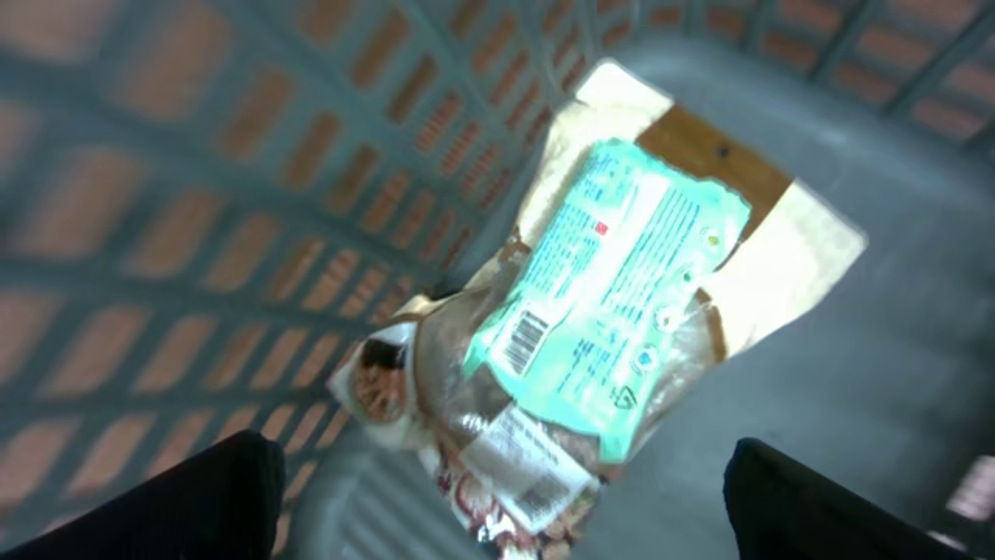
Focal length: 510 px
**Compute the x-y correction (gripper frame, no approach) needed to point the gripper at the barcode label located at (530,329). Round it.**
0.01 m to the right, 0.04 m down

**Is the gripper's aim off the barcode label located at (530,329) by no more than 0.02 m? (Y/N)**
N

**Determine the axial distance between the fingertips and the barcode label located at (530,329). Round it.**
about 0.11 m

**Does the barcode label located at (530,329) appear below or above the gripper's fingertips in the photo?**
above

